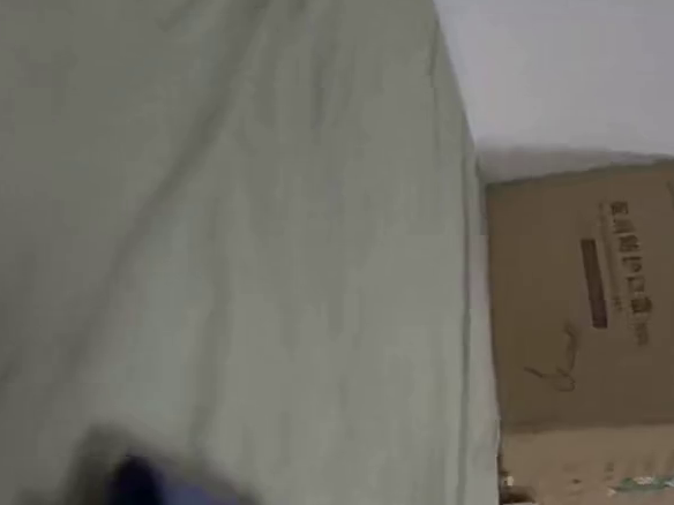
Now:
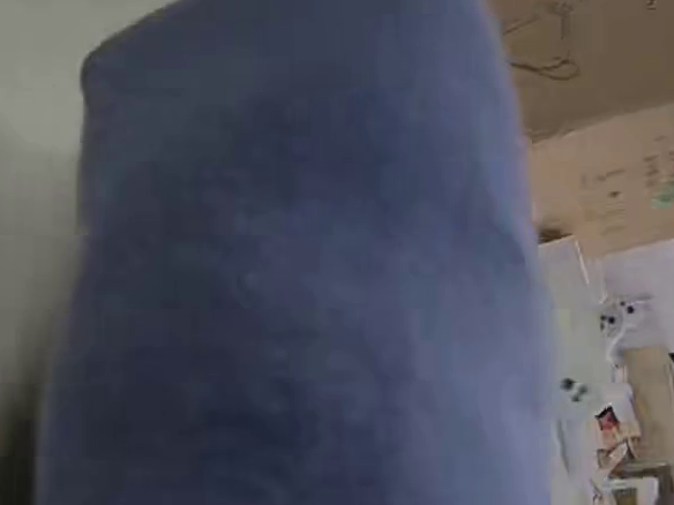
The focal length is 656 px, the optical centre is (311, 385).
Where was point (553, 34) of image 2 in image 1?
[561, 350]
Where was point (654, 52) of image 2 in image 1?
[633, 384]
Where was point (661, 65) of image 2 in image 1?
[635, 395]
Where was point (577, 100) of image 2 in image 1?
[564, 409]
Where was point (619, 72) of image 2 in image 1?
[602, 393]
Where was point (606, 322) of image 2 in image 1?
out of view
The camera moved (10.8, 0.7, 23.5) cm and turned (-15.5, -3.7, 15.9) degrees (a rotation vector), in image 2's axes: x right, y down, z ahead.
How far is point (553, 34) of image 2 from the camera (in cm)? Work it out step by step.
Same point in image 1: (561, 350)
Lens distortion: too large to triangulate
Estimated depth ~ 79.3 cm
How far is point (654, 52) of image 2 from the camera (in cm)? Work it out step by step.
Same point in image 1: (633, 384)
Lens distortion: too large to triangulate
Estimated depth ~ 72.4 cm
